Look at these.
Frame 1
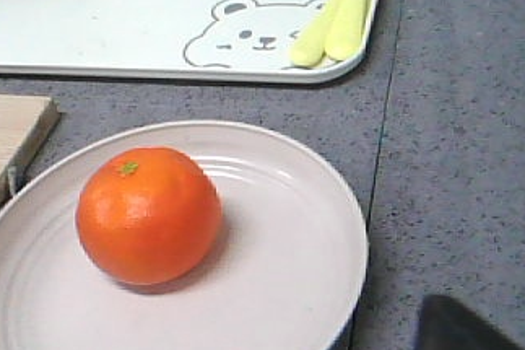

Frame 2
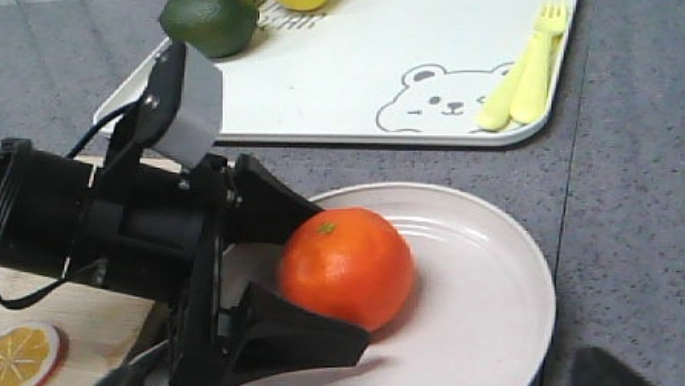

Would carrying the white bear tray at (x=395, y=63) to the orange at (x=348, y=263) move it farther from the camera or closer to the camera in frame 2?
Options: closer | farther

closer

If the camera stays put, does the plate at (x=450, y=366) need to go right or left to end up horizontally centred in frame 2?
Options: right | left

left

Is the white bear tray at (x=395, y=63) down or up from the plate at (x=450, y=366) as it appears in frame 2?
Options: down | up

up

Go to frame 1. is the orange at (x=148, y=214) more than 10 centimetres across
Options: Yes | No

No

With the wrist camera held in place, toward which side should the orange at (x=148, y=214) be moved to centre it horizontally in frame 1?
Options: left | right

right

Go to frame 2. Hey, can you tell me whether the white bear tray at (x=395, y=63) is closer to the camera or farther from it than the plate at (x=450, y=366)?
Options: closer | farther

farther

